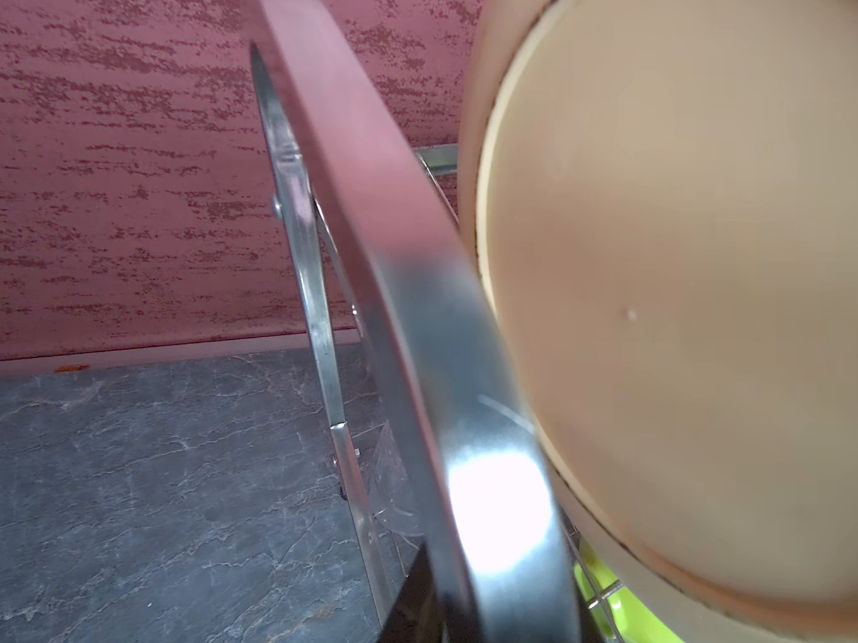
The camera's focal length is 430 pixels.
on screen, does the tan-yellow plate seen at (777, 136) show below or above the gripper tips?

above

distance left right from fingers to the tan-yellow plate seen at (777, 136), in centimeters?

4.0 cm to the right

